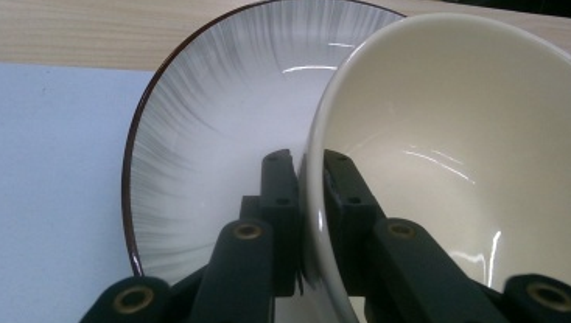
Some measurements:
camera depth of the spot at pixel (122, 36)	0.183 metres
the spot at pixel (462, 289) range from camera	0.053 metres
the spot at pixel (234, 179) z-depth	0.136 metres
